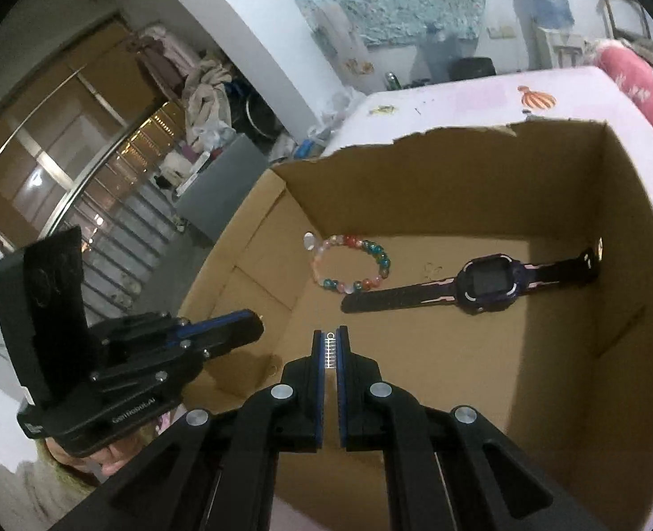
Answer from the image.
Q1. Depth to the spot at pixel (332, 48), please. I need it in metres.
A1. 1.5 metres

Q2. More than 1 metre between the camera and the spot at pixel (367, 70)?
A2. yes

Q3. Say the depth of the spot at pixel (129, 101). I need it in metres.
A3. 1.7 metres

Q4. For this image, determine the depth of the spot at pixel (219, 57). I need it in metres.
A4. 1.4 metres

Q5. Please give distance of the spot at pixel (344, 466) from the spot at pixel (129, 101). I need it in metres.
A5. 2.9 metres

